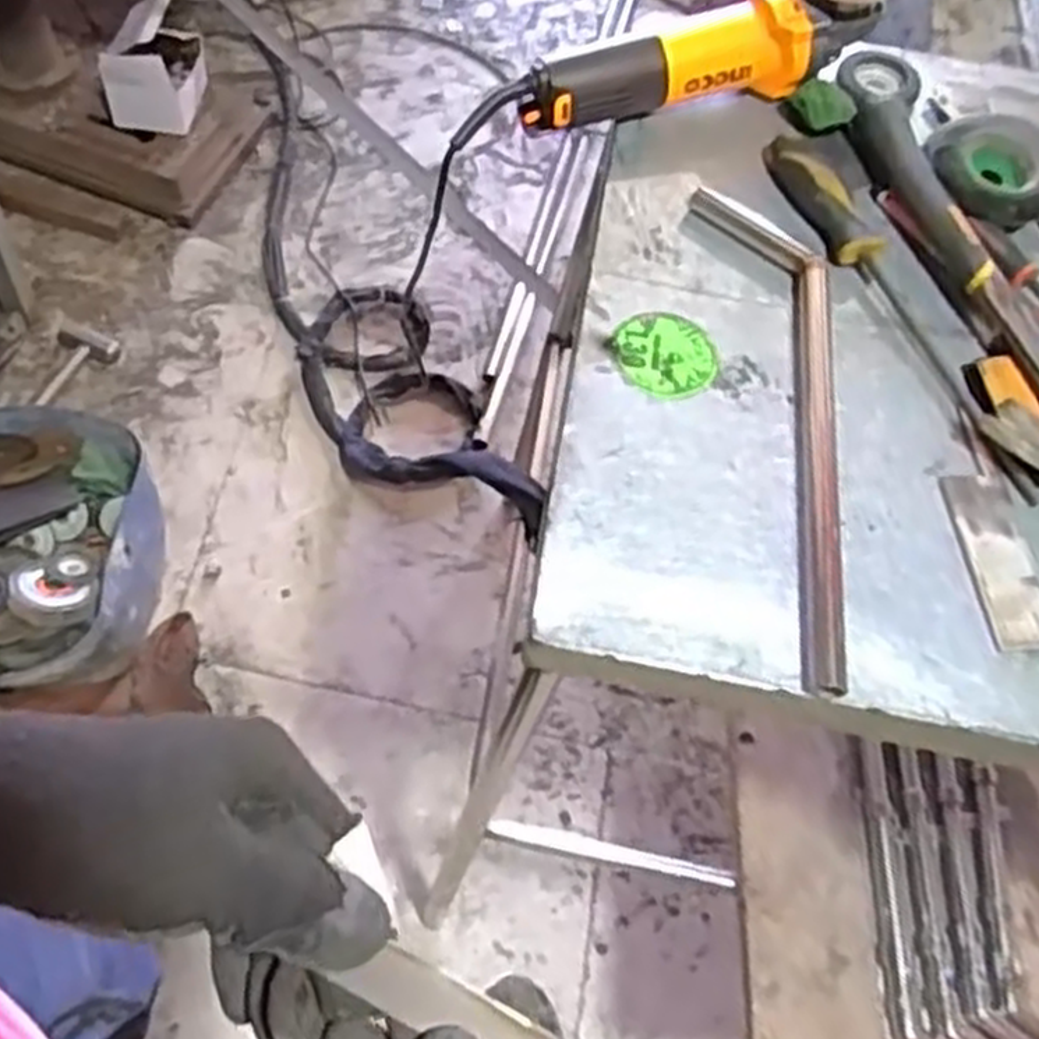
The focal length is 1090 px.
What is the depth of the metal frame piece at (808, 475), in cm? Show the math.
Endpoints: (726, 196), (843, 695)
Physical size: about 31.2 cm
Size in the image = sqrt((843 - 726)^2 + (695 - 196)^2) = 513 px
Depth = focal length * physical size / size in the image = 1090 * 31.2 / 513 = 66.3 cm
